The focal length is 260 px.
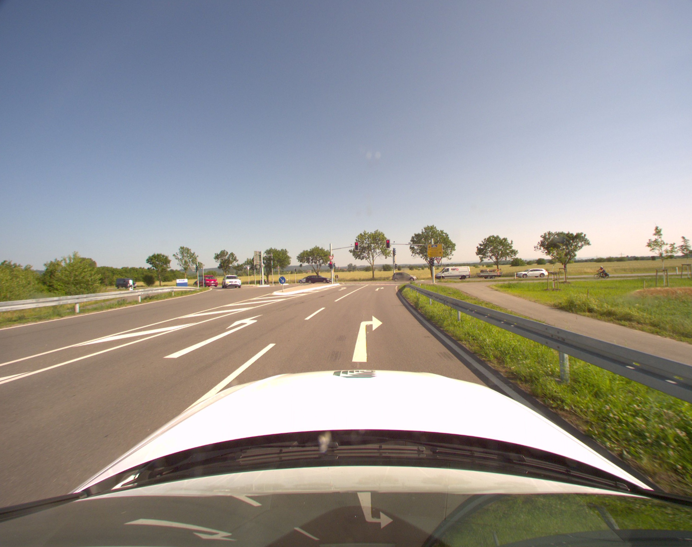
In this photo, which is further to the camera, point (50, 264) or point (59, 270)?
point (50, 264)

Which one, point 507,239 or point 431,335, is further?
point 507,239

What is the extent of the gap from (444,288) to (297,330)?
2489cm

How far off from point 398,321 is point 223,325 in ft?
17.4

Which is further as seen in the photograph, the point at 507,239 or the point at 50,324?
the point at 507,239

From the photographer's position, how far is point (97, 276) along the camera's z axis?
3224 cm

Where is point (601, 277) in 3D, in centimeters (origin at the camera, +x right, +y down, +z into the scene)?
(3571, 75, 3695)

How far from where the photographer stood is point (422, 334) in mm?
6369

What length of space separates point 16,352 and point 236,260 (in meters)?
75.3

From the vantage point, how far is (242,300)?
52.6 feet

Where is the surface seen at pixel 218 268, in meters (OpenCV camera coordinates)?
(-38.94, -1.01, 76.20)

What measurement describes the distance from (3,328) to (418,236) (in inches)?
2415

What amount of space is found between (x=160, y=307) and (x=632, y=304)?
25.9 m

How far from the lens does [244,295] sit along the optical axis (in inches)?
781

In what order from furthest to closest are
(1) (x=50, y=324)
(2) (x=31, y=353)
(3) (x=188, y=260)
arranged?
1. (3) (x=188, y=260)
2. (1) (x=50, y=324)
3. (2) (x=31, y=353)

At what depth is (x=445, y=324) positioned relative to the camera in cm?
720

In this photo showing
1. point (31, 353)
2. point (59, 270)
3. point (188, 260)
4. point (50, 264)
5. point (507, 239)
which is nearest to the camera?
point (31, 353)

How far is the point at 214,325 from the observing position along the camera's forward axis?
785 cm

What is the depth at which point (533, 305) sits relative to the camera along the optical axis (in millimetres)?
17257

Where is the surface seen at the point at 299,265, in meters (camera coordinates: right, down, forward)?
(-13.21, -1.60, 67.08)

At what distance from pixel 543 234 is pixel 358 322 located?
65778 millimetres

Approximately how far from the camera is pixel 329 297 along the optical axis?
1708 centimetres

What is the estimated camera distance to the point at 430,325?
7.55m
